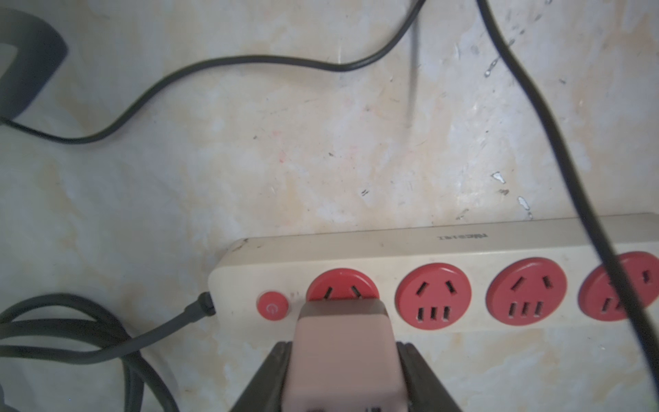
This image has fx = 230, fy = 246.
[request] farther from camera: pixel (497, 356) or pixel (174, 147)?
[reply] pixel (497, 356)
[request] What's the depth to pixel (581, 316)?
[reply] 0.116 m
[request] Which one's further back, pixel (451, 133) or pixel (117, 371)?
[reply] pixel (117, 371)
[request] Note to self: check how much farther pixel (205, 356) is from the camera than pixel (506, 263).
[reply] 0.054 m
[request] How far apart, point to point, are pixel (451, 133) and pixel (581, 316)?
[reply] 0.109 m
